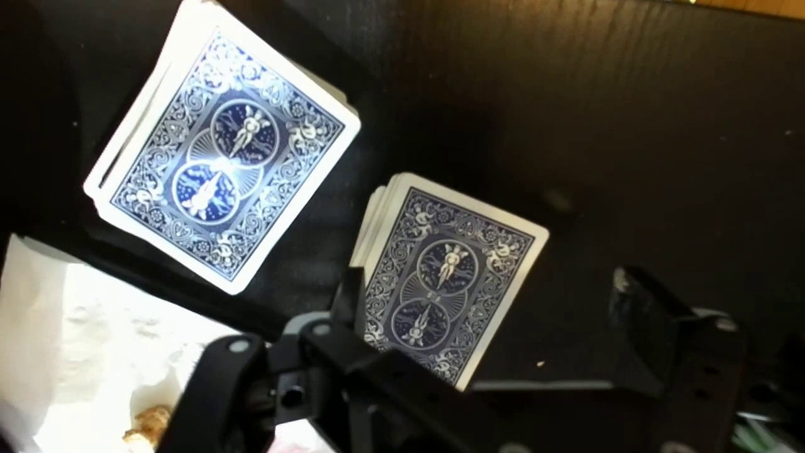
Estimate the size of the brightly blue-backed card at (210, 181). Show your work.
Actual size ≈ 9.0 cm
Endpoints: (166, 252), (287, 61)
Size in the image = √((287 − 166)² + (252 − 61)²) = 226 px
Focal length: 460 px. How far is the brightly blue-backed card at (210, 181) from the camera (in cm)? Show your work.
Distance = focal length × actual size ÷ size in the image = 460 × 9.0 ÷ 226 = 18.3 cm
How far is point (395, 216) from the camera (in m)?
0.183
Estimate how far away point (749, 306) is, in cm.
19.7
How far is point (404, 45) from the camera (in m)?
0.163
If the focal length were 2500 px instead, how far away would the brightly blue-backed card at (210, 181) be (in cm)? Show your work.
Distance = focal length × actual size ÷ size in the image = 2500 × 9.0 ÷ 226 = 99.6 cm
